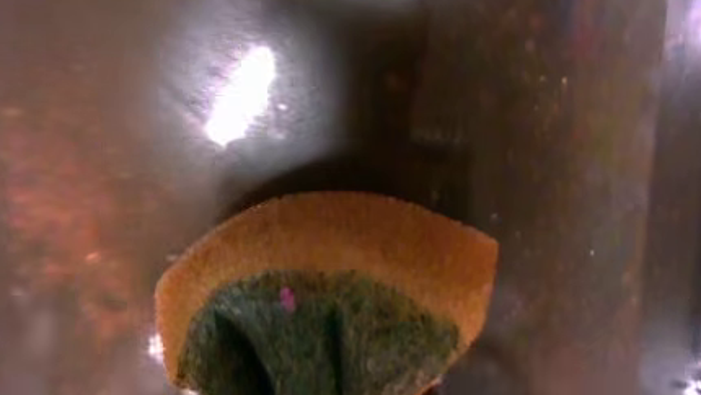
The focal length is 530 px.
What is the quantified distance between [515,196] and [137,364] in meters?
0.092

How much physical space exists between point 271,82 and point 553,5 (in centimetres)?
5.2

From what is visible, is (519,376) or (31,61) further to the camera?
(519,376)

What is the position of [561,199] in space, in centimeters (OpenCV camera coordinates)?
(4.2, 0.1, 10.9)

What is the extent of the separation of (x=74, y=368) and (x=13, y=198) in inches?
1.67

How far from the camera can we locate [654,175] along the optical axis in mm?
108

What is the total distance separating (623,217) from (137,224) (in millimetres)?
100

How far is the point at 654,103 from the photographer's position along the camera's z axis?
10.3cm

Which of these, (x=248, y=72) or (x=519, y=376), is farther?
(x=519, y=376)

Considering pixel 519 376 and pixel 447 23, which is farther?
pixel 519 376

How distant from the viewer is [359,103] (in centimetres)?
10.2

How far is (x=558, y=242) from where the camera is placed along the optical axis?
4.41 inches

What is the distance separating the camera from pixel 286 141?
0.104 meters

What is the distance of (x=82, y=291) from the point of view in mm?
113

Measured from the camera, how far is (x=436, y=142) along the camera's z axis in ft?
0.342

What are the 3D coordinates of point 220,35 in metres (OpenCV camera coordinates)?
(-0.024, -0.030, 0.098)

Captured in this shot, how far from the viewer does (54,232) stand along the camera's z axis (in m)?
0.109
